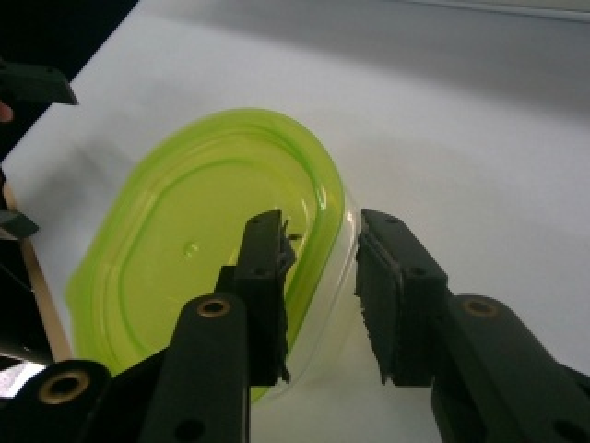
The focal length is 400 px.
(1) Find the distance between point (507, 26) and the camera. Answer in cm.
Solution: 17.3
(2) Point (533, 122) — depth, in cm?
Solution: 15.0
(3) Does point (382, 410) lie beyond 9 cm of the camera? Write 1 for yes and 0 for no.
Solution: 1
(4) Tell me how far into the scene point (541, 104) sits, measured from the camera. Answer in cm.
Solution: 15.2
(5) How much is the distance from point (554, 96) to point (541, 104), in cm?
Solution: 0.5
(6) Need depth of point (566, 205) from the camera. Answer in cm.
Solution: 13.3
